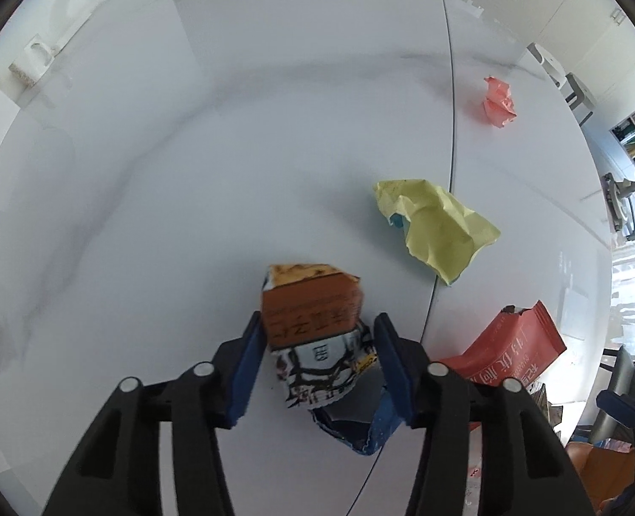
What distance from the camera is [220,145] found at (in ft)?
0.457

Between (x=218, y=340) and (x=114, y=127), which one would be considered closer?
(x=218, y=340)

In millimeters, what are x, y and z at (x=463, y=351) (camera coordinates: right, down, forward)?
(82, 52, 124)

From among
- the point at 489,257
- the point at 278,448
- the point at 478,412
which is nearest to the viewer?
the point at 478,412

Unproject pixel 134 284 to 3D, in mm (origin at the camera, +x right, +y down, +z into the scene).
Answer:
(-105, 15, 123)

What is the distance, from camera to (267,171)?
5.39 inches

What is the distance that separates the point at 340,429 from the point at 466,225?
0.358 ft

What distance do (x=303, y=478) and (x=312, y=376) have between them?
7.6 centimetres

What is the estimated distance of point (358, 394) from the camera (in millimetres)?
119

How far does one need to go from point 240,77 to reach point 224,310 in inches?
6.25

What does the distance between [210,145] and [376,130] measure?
0.334 feet

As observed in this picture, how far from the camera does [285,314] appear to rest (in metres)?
0.104

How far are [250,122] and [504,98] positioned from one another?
0.610 ft

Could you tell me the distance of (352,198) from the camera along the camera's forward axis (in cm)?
13.6

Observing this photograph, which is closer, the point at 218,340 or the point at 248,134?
the point at 218,340

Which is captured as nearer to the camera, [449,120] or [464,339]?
[464,339]

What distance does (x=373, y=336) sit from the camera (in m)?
0.112

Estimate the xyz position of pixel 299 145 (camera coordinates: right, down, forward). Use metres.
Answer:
(-0.011, -0.064, 0.141)

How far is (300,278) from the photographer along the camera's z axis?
108mm

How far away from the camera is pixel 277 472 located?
0.109 m

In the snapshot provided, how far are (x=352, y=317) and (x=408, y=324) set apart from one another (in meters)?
0.039

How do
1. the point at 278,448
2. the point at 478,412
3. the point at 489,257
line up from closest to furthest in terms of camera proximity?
1. the point at 478,412
2. the point at 278,448
3. the point at 489,257

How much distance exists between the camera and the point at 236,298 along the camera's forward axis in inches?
4.91
